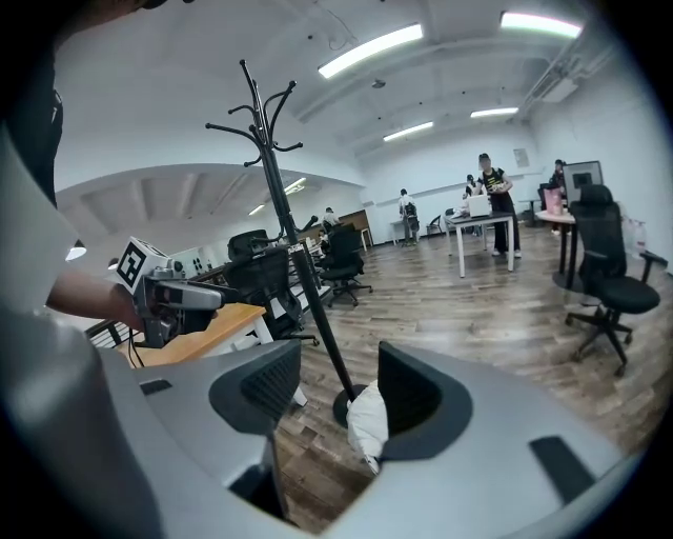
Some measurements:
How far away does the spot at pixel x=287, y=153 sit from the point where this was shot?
Around 2.24 metres.
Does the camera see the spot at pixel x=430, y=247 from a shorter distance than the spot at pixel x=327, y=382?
no
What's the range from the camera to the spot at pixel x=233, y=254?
About 1.00 metres from the camera.
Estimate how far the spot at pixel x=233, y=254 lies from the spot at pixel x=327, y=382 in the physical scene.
Roughly 1.14 metres.
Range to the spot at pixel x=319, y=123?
Somewhere near 2.75 metres.
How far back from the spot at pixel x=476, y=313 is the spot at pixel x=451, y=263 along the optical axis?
Something like 1.16 metres.
